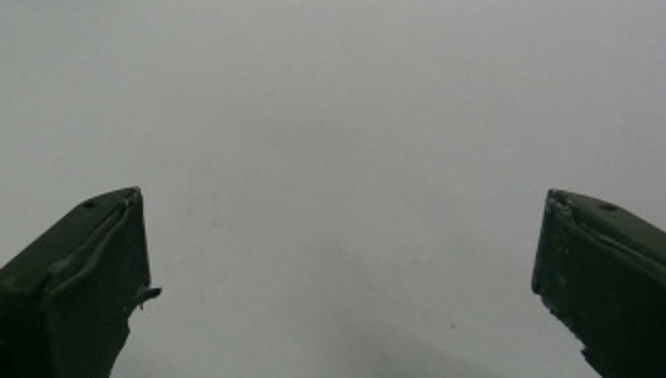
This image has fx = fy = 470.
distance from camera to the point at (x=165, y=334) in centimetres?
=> about 13.8 centimetres
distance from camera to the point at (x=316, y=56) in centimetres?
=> about 21.4 centimetres
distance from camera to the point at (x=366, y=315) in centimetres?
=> about 14.6 centimetres
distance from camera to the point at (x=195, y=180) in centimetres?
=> about 17.0 centimetres
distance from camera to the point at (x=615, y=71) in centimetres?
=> about 21.9 centimetres
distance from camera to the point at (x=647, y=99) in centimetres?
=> about 21.0 centimetres
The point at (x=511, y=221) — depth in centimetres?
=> about 16.9 centimetres
